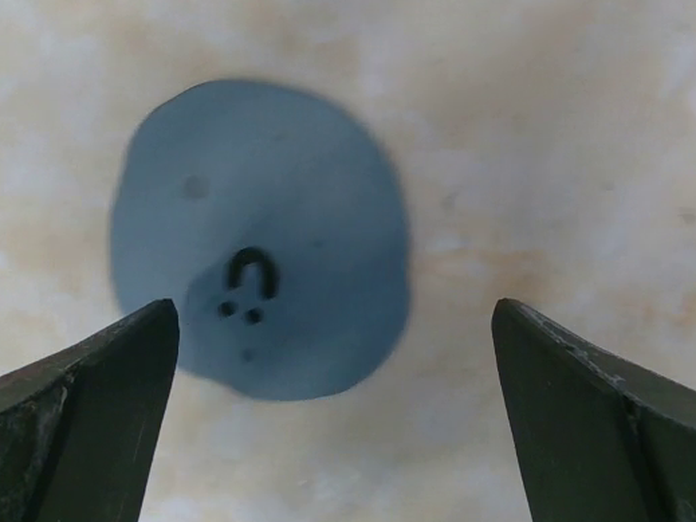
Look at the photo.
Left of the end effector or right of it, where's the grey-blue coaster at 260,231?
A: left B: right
A: left
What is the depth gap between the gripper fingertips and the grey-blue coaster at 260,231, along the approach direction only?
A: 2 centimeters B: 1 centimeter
A: 2 centimeters
